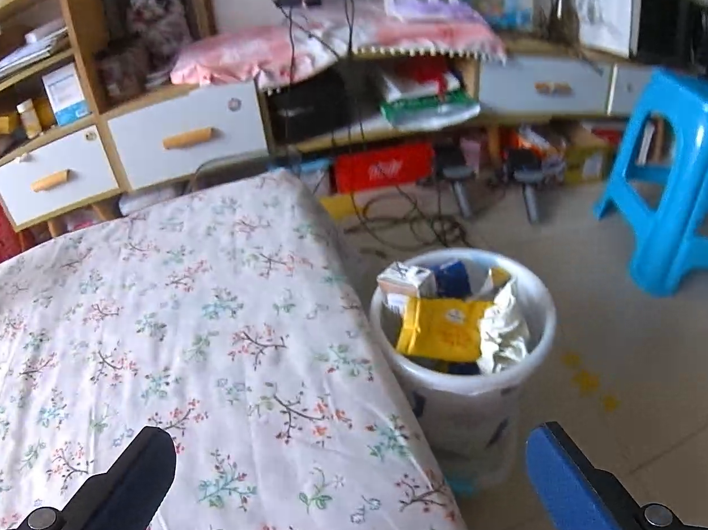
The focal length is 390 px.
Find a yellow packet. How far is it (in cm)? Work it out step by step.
Location: (439, 327)
Opposite edges: (439, 359), (448, 299)
Apparent size = √((448 − 439)² + (359 − 299)²) = 61 px
True size ≈ 6.0 cm
Distance from the camera = focal length × true size / apparent size = 390 × 6.0 / 61 = 38.4 cm
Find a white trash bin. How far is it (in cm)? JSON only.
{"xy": [467, 417], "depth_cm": 35.6}
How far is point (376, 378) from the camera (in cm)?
32.2
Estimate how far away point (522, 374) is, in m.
0.321
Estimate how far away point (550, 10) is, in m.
0.957
